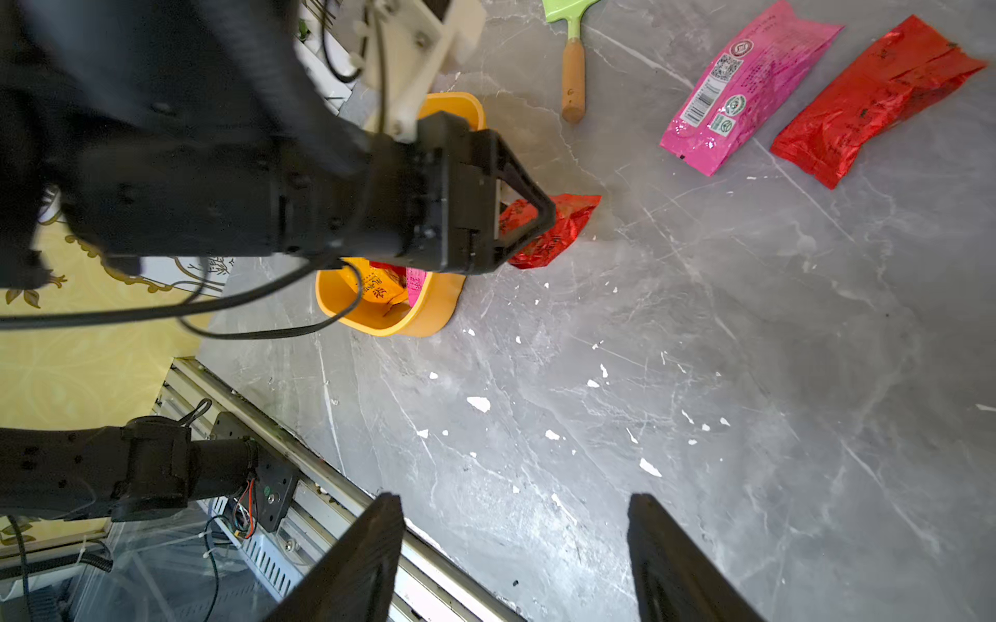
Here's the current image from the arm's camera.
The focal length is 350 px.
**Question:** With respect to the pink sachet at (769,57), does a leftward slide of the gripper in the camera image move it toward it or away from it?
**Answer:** away from it

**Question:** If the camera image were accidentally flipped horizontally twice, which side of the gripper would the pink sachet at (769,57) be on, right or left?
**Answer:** right

